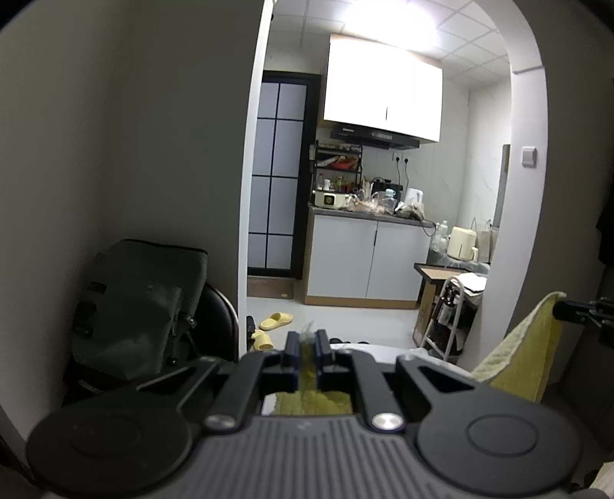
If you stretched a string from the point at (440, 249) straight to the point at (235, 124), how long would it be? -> ~203.6 cm
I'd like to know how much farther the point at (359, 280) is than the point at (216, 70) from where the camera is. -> The point at (359, 280) sits 158.5 cm further back.
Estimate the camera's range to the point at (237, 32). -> 59.7 cm from the camera.
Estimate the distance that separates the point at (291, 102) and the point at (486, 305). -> Roughly 219.9 cm in a straight line.
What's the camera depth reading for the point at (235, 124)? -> The camera is 70.6 cm from the point at (235, 124).
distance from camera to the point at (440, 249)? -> Depth: 221.0 cm.
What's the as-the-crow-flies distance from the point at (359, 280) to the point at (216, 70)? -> It's about 184.7 cm.
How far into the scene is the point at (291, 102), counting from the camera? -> Its depth is about 220.6 cm.
